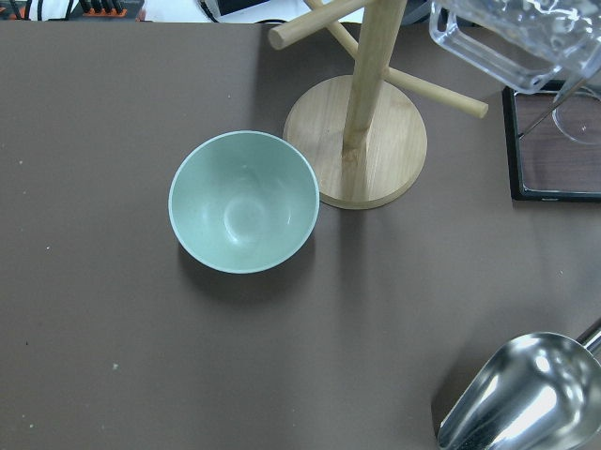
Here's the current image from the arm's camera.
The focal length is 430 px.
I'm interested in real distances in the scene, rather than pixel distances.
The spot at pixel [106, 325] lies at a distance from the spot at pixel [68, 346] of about 39 mm.
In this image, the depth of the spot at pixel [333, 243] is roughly 437 mm.
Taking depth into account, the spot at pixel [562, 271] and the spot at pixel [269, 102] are 349 mm apart.
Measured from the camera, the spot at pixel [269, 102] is 480 mm away.
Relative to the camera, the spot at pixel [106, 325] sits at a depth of 416 mm.
